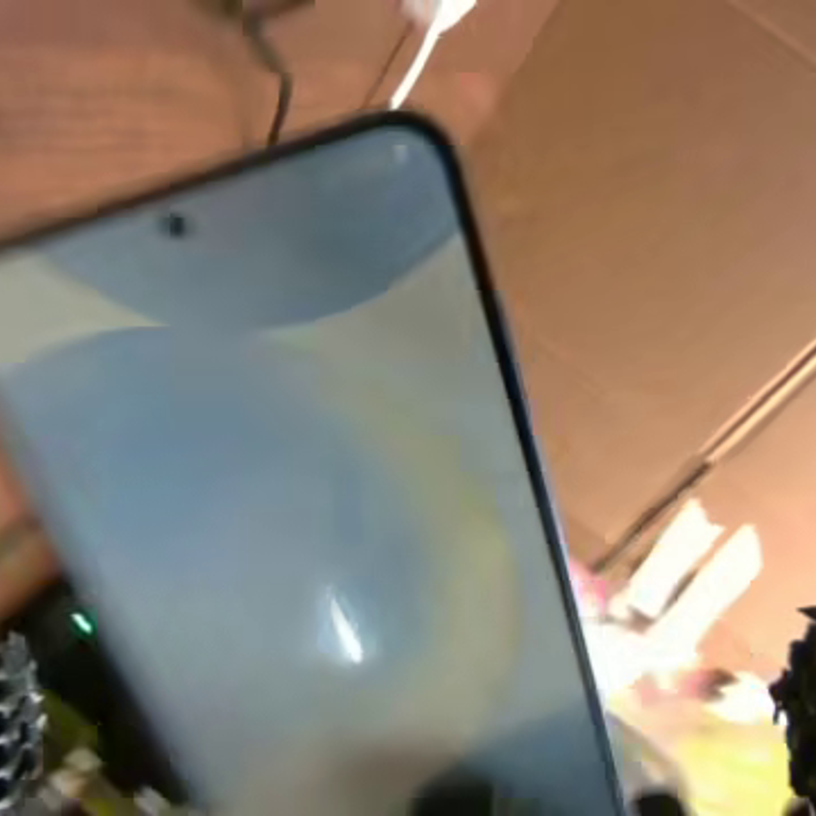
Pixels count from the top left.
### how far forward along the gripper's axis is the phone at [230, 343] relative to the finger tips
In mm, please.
25 millimeters

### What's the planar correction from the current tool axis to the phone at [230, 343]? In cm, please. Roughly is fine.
2 centimeters to the left, 4 centimeters up

